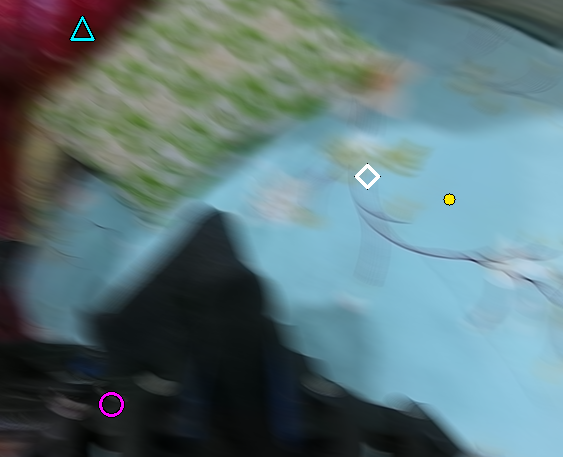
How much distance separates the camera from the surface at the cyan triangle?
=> The surface at the cyan triangle sits about 208 mm away.
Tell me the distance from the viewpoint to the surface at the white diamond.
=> Around 217 mm.
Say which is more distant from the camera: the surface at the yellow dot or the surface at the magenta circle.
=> The farther one is the surface at the yellow dot.
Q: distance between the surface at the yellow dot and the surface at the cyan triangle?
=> The distance is about 376 mm.
